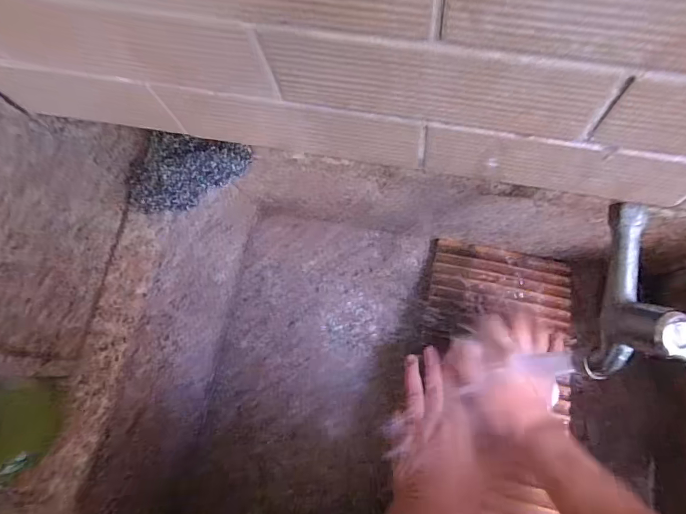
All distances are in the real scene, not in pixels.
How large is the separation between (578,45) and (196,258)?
433 millimetres

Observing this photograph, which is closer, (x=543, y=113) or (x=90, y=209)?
(x=543, y=113)

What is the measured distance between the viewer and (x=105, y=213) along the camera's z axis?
39.1 cm

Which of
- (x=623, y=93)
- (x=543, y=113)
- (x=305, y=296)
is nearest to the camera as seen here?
(x=623, y=93)

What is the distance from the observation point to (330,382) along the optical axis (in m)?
0.553

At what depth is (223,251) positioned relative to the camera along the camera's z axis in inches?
21.76

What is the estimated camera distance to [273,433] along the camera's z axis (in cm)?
53.7

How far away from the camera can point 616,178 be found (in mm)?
216

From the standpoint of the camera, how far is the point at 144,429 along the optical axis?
1.436 feet

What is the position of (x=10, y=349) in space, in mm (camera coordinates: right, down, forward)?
(-228, 66, 317)

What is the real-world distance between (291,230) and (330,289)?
0.110 m

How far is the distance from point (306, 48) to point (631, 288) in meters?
0.245

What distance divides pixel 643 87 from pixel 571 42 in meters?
0.038

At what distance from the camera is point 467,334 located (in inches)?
17.74

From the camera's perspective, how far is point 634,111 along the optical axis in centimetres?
16.9

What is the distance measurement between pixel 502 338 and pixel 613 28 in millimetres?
337

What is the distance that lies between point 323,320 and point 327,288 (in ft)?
0.147

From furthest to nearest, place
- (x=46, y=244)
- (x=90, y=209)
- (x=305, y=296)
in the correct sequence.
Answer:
(x=305, y=296), (x=90, y=209), (x=46, y=244)

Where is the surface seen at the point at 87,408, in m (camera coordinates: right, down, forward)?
(-0.207, 0.126, 0.364)

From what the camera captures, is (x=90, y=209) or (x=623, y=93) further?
(x=90, y=209)

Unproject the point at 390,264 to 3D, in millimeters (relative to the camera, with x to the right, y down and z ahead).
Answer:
(69, 11, 588)

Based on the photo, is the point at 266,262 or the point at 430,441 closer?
the point at 430,441

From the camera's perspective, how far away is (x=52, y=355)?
35.2cm
